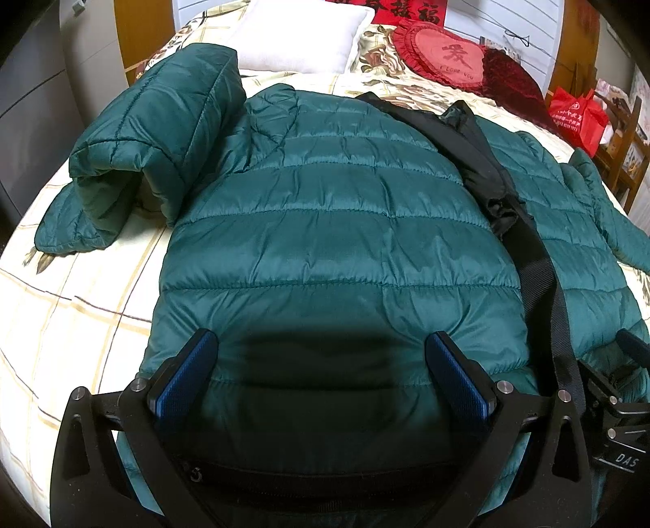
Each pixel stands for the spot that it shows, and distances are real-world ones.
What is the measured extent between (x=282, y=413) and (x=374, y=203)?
0.120m

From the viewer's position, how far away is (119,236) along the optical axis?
161mm

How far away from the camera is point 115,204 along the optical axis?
13.4 centimetres

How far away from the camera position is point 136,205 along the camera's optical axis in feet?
0.578

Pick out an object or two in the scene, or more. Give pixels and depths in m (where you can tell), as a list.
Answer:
- bed (69, 309)
- dark green quilted puffer jacket (333, 244): 0.123 m

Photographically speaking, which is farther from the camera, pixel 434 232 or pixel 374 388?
pixel 434 232

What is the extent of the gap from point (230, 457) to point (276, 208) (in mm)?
125

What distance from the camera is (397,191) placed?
151mm

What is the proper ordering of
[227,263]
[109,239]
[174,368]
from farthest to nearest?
[109,239] > [227,263] > [174,368]

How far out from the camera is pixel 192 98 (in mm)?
112

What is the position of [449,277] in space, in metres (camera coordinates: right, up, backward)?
(0.063, -0.006, -0.113)

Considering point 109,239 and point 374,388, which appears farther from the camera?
point 109,239

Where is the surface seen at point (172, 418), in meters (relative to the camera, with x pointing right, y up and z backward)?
(-0.048, -0.049, -0.058)

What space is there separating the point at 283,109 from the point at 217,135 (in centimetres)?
10.7

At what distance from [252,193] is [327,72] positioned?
0.560 meters

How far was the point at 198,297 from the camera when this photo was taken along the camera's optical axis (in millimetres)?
106

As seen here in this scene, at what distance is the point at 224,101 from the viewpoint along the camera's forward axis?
14.2cm

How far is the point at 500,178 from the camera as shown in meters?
0.157
